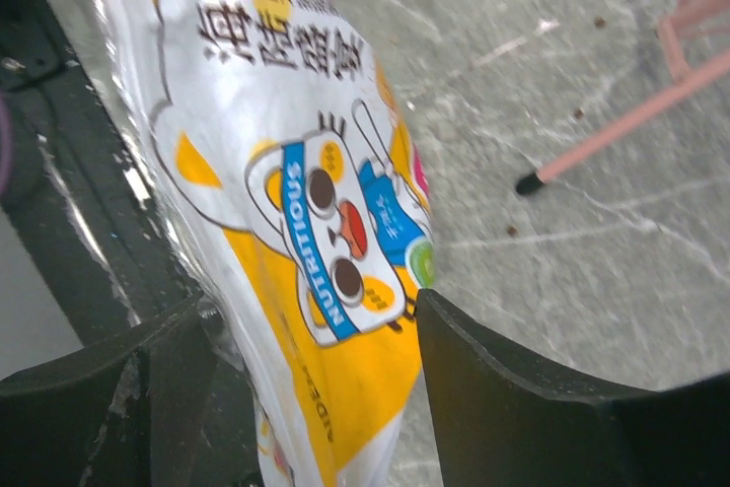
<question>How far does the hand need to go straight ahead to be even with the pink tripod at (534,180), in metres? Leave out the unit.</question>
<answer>0.236</answer>
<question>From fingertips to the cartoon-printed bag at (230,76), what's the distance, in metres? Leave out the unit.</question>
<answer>0.094</answer>
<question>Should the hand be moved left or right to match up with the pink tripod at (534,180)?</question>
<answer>right</answer>
